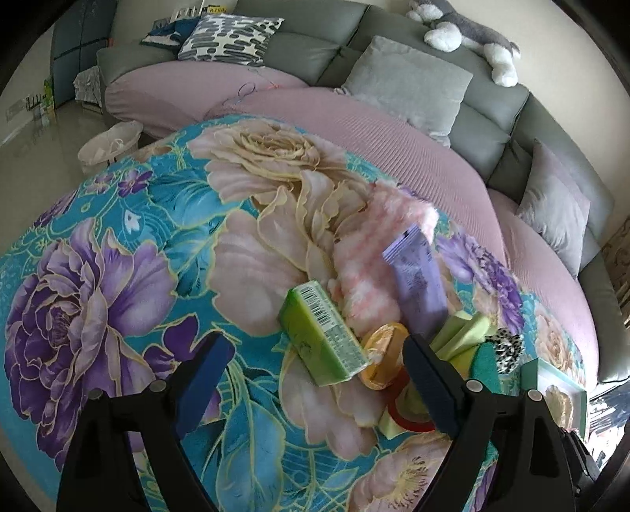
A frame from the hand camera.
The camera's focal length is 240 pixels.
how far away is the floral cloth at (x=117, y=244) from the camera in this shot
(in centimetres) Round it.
16 cm.
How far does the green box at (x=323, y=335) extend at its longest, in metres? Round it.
0.06 m.
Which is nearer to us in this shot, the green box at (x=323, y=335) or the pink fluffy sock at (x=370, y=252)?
The green box.
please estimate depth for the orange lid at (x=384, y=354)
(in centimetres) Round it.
16 cm.
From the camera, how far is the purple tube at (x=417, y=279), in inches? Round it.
7 in.
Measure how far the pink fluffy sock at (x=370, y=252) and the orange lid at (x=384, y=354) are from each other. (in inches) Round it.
4 in.
